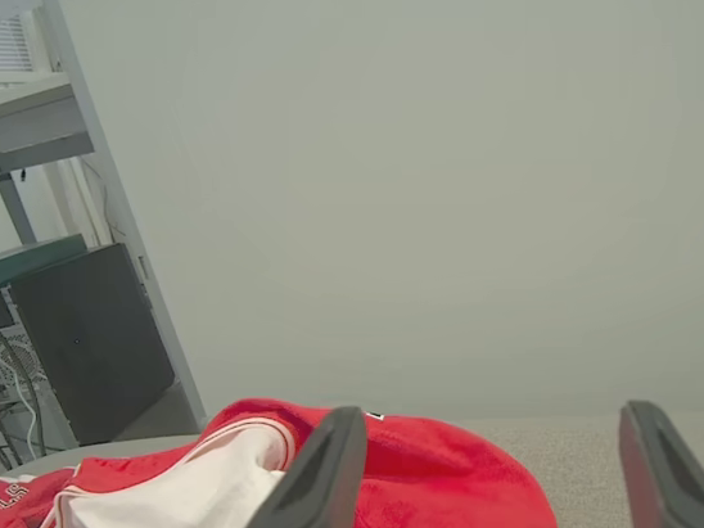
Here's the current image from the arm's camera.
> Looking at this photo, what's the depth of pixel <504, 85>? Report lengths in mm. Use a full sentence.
Seen from the camera, pixel <504, 85> lies at a depth of 720 mm.
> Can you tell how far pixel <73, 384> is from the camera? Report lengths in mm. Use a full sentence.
Relative to the camera, pixel <73, 384> sits at a depth of 1742 mm.
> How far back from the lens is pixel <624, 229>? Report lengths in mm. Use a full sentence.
Looking through the camera, pixel <624, 229> is about 694 mm away.
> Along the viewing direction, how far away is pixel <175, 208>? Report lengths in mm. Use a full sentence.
Along the camera's viewing axis, pixel <175, 208> is 962 mm out.
